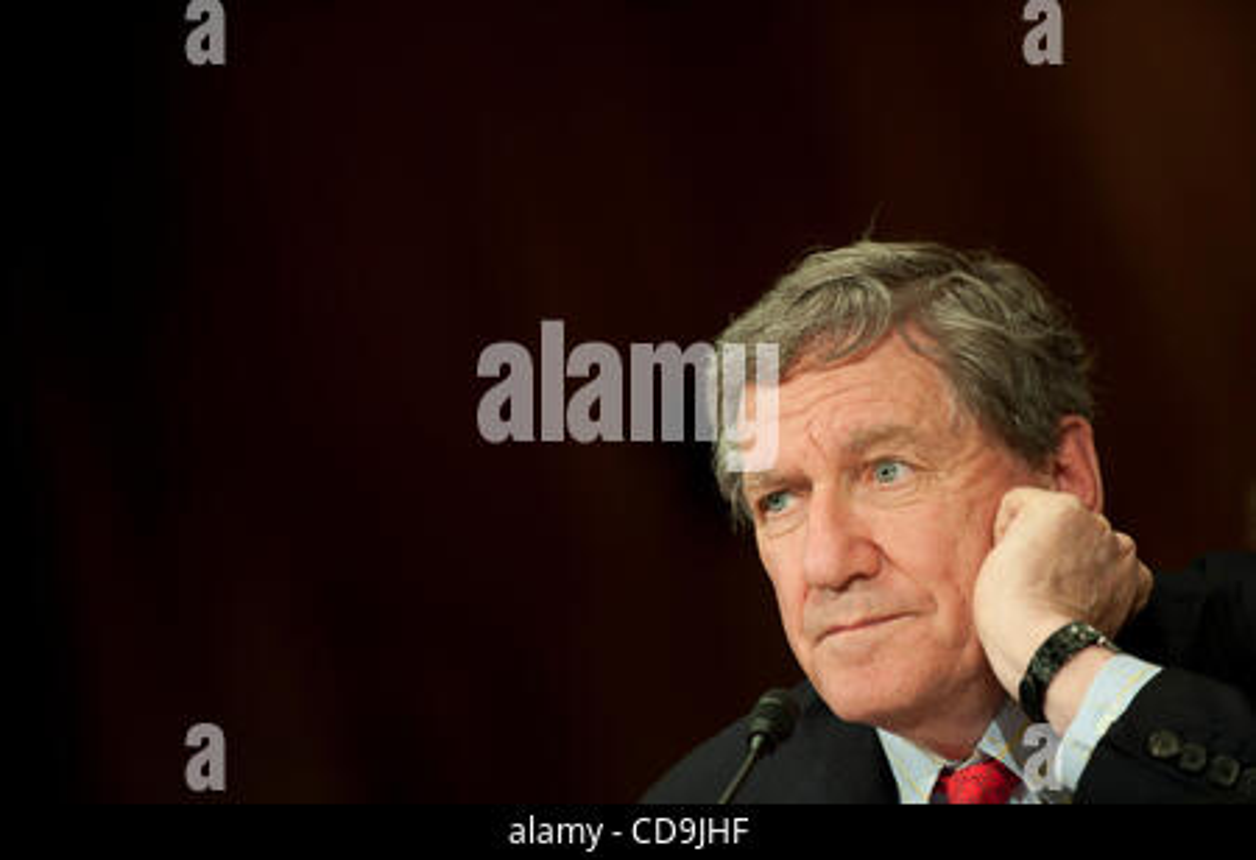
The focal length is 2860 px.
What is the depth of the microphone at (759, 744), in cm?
415.2
